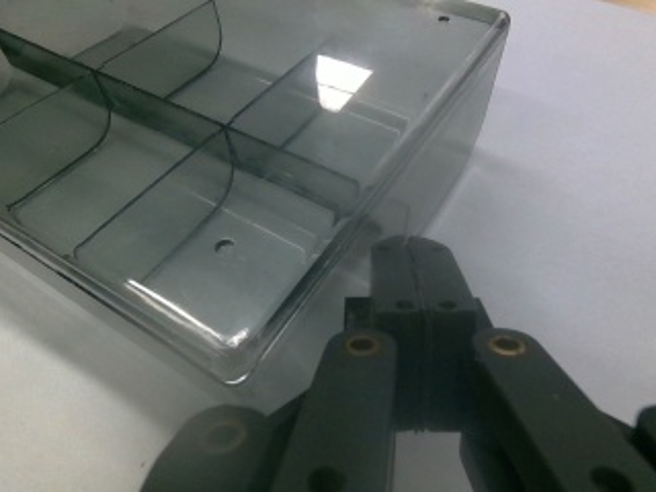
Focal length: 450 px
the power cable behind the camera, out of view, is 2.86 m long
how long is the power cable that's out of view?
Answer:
the power cable is 2.86 m long.
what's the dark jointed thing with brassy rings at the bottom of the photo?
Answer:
it's the robot's gripper.
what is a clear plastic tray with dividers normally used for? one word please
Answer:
storage
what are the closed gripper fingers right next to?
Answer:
the clear container's side
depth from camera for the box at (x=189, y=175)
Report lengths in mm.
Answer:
~159 millimetres
